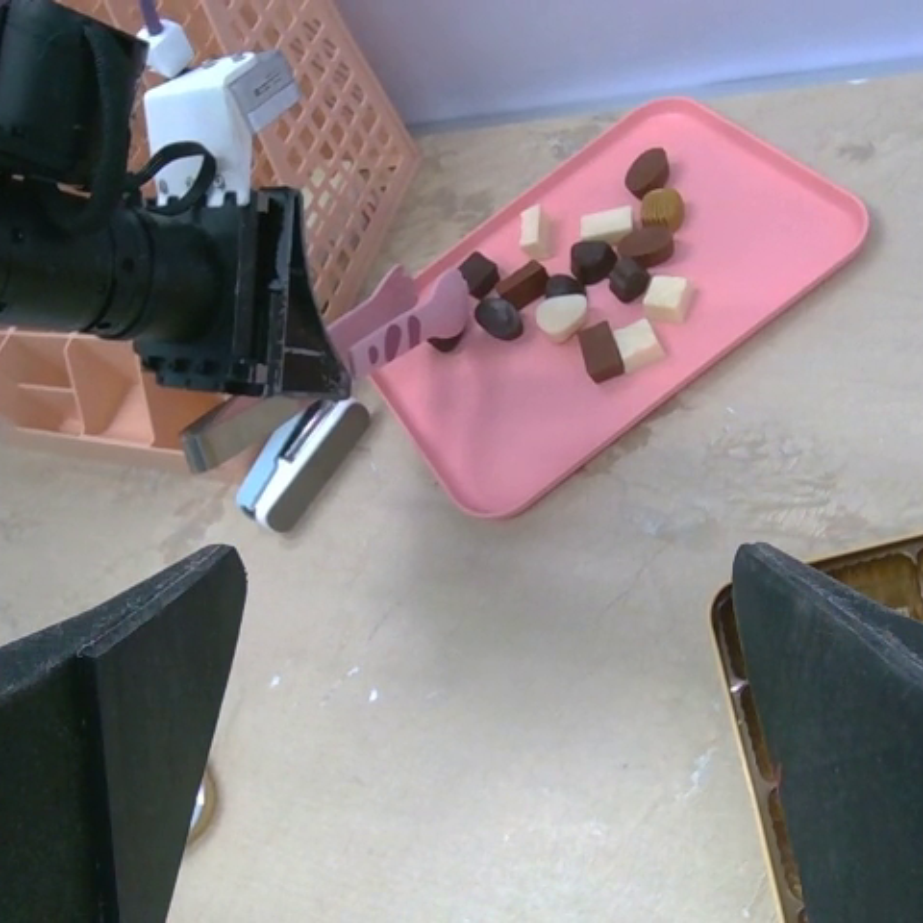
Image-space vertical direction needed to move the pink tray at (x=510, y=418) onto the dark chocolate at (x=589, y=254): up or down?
up

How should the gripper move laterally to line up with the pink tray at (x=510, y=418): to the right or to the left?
right

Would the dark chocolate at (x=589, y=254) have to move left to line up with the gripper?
yes

